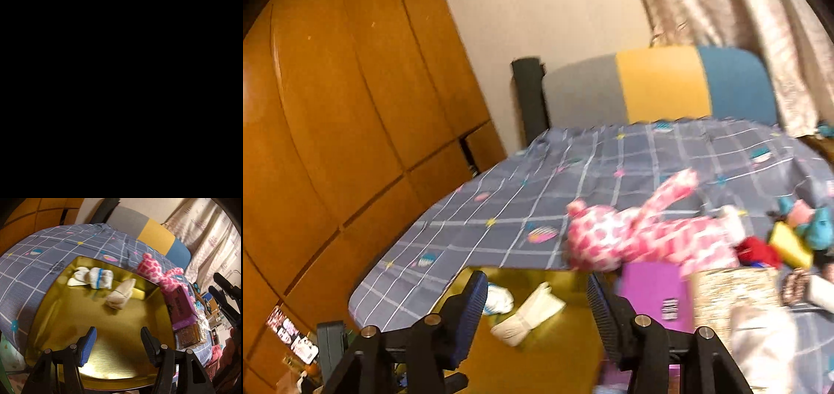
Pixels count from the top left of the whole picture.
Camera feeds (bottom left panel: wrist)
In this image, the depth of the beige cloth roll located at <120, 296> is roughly 22 cm.
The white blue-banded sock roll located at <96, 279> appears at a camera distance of 20 cm.
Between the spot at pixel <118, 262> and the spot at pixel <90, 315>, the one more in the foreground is the spot at pixel <90, 315>.
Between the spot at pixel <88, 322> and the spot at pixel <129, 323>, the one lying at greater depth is the spot at pixel <129, 323>.
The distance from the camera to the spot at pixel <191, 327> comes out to 20 cm.
